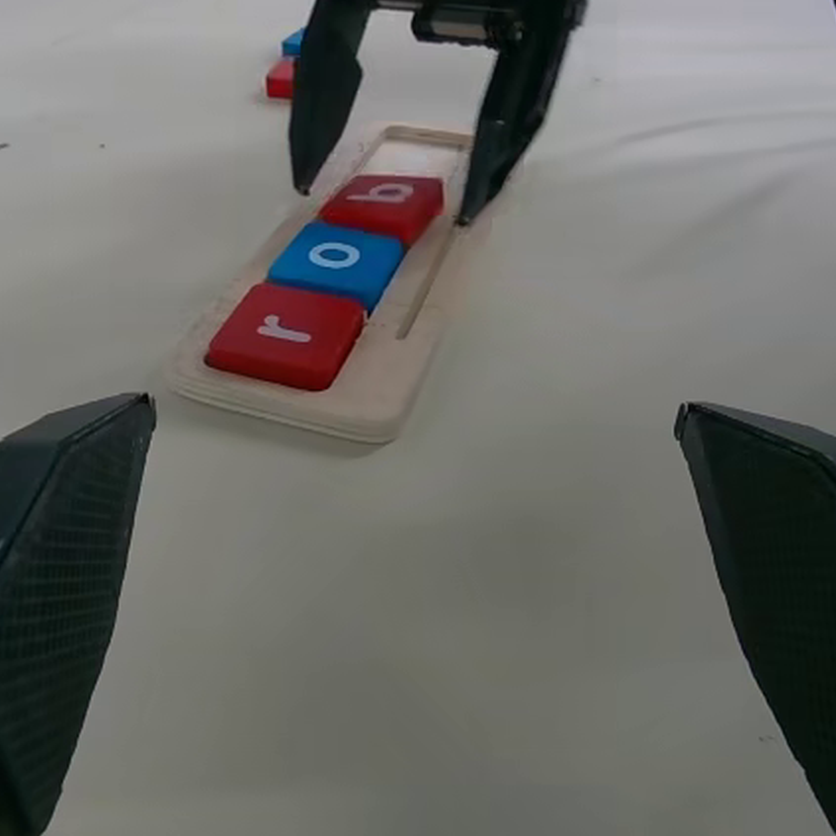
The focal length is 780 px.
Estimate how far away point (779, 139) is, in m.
0.33
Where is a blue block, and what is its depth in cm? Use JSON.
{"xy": [331, 259], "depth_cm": 23.1}
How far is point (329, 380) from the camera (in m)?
0.19
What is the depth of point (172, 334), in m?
0.22
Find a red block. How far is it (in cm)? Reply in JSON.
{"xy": [287, 334], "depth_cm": 20.4}
